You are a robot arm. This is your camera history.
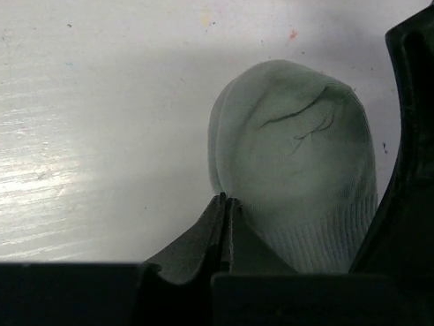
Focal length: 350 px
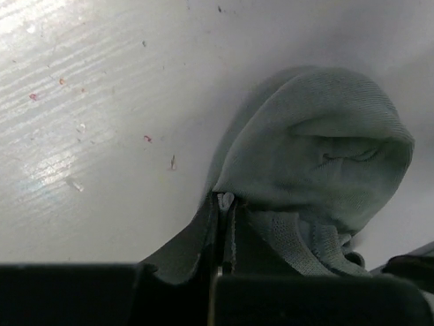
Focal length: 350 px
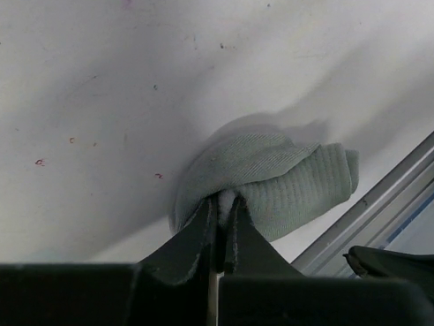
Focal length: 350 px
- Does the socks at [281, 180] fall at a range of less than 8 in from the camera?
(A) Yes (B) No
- A
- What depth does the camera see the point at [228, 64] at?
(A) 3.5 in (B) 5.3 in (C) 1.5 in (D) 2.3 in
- B
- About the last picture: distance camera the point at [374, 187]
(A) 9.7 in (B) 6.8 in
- A
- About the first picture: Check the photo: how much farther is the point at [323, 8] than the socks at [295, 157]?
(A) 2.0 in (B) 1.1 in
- B
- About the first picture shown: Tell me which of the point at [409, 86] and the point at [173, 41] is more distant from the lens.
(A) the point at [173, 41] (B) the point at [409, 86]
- A
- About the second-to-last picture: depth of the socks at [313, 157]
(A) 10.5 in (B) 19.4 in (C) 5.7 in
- C
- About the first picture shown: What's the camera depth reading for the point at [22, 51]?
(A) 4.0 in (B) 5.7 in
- B
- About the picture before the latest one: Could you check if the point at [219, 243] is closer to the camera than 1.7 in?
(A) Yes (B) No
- B
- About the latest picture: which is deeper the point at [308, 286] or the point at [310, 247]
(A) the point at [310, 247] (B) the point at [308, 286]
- A
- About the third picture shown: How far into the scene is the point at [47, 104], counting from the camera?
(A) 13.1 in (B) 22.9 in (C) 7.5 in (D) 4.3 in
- D
